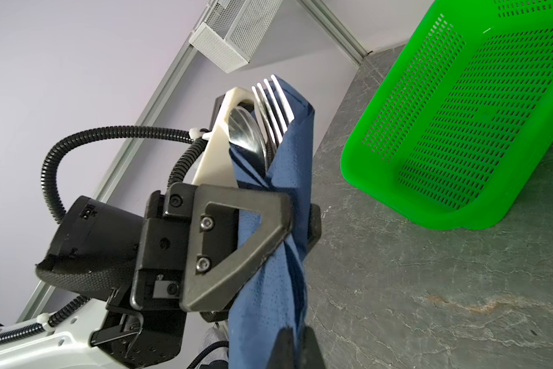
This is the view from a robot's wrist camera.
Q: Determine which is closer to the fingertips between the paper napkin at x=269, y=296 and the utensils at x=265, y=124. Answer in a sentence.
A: The paper napkin is the closer one.
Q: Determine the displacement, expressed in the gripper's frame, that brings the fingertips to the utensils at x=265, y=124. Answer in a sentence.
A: Move 1.5 cm left, 3.9 cm up and 10.1 cm forward.
